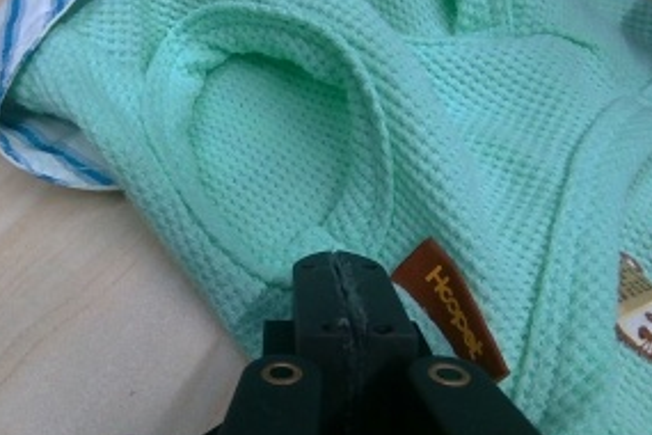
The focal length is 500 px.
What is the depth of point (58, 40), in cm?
12.6
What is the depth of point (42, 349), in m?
0.11
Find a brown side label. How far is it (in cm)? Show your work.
Pixel: (454, 307)
Opposite edges: (410, 255), (507, 369)
Size in the image = √((507 - 410)² + (369 - 255)²) = 150 px
Real size ≈ 2.7 cm
Distance from the camera = focal length × real size / size in the image = 500 × 2.7 / 150 = 9.0 cm
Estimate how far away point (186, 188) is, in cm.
12.0
